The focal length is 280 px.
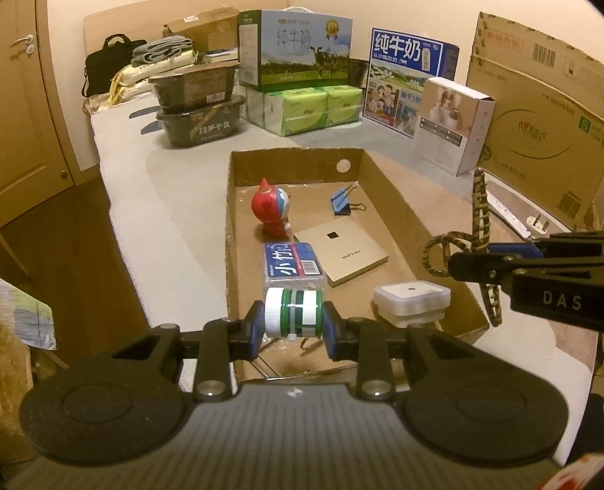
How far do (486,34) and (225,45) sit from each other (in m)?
1.160

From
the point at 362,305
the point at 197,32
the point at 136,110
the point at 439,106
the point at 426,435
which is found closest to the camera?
the point at 426,435

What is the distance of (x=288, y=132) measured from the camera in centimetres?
60.6

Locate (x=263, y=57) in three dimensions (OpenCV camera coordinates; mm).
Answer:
(-68, -395, 518)

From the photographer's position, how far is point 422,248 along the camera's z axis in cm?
29.9

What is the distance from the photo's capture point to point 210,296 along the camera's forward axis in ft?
0.959

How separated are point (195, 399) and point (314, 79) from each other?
0.722 meters

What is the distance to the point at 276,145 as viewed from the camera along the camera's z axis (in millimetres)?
574

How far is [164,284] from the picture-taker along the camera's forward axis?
11.87 inches

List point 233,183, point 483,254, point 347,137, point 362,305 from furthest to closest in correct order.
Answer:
1. point 347,137
2. point 233,183
3. point 362,305
4. point 483,254

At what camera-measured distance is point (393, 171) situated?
51.5 cm

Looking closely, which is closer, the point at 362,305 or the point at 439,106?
the point at 362,305

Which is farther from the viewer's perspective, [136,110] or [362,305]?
[136,110]

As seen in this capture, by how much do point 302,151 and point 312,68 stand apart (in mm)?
339

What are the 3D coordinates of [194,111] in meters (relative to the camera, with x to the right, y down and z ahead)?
(-0.208, -0.264, 0.516)

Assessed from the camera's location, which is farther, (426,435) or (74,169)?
(74,169)

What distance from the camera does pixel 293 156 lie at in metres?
0.422

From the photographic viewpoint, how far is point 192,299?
11.37 inches

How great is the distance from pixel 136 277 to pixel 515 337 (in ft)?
1.544

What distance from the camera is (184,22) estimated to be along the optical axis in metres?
1.053

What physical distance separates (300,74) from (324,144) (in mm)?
198

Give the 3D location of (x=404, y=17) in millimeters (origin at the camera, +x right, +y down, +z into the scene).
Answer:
(543, -1095, 993)

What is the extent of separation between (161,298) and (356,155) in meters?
0.357
